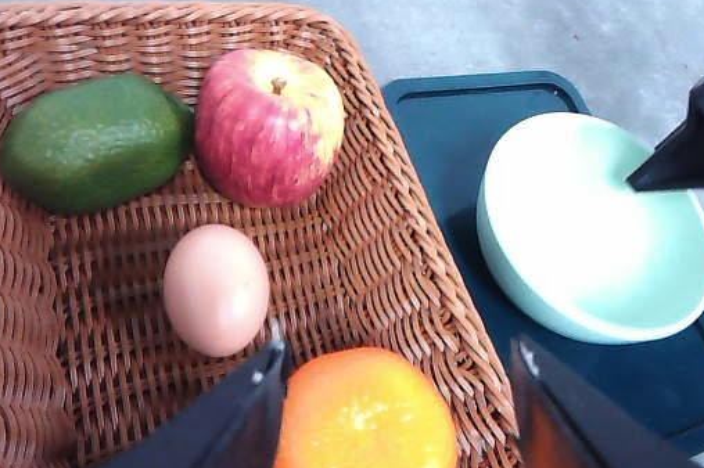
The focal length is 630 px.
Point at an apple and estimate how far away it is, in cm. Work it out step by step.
Pixel: (270, 125)
Edges: (260, 207), (277, 52)
Size in the image = √((277 − 260)² + (207 − 52)²) = 156 px
True size ≈ 7.6 cm
Distance = focal length × true size / size in the image = 630 × 7.6 / 156 = 30.7 cm
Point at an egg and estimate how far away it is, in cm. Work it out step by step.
Pixel: (216, 290)
Edges: (216, 225), (216, 356)
Size in the image = 356 − 225 = 131 px
True size ≈ 5.8 cm
Distance = focal length × true size / size in the image = 630 × 5.8 / 131 = 27.9 cm
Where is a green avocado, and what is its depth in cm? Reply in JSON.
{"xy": [92, 143], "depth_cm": 26.6}
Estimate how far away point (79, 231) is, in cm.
29.7
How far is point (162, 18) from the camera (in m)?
0.31
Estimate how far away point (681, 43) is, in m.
0.57
